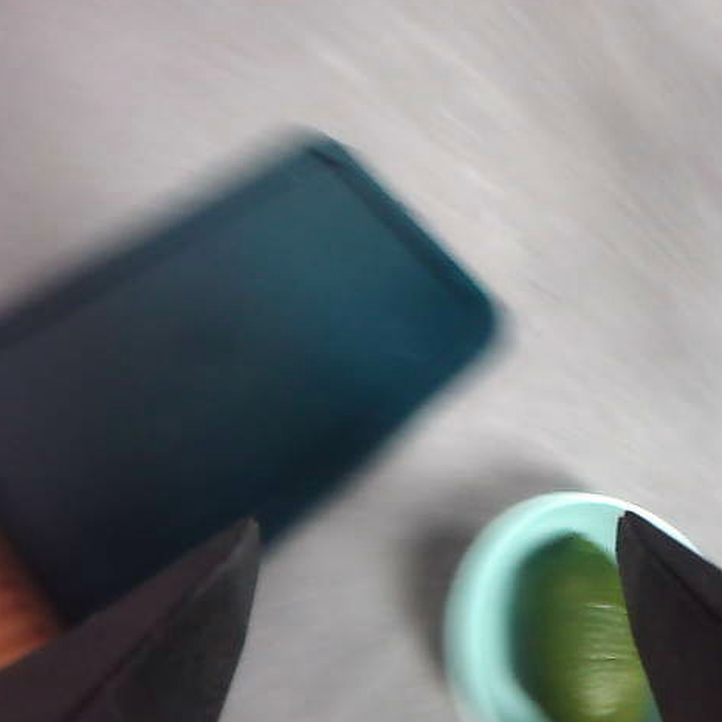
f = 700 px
Which way, up or down in the wrist camera picture, should the jaws move so they point straight at the olive-green avocado?
Answer: down
distance gripper fingertips→the dark flat tray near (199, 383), in meters?
Answer: 0.235m
How far is the olive-green avocado beyond where the jaws currently end, along the gripper axis, in meters?
Answer: 0.122m
Where does the olive-green avocado sit laterally compared with the fingertips, in meters?
Answer: right: 0.057m
